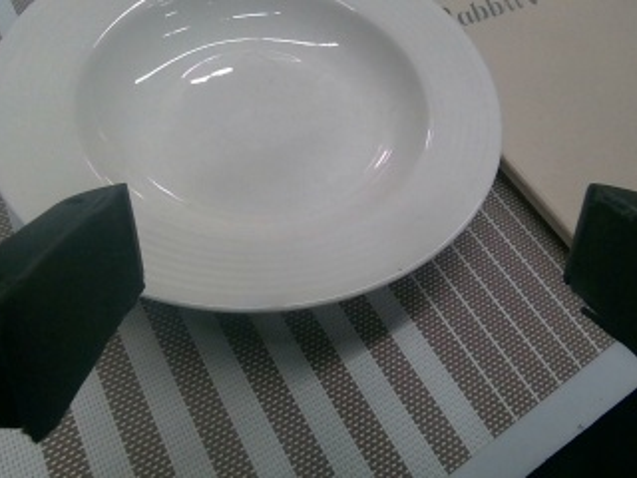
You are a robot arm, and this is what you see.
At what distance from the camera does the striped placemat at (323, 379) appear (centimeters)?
15.9cm

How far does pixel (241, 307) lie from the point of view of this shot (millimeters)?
134mm

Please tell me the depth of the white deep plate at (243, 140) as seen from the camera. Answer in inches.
8.0in

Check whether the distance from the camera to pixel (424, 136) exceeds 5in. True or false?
true

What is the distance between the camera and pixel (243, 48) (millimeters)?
228mm

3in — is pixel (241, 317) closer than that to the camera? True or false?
false

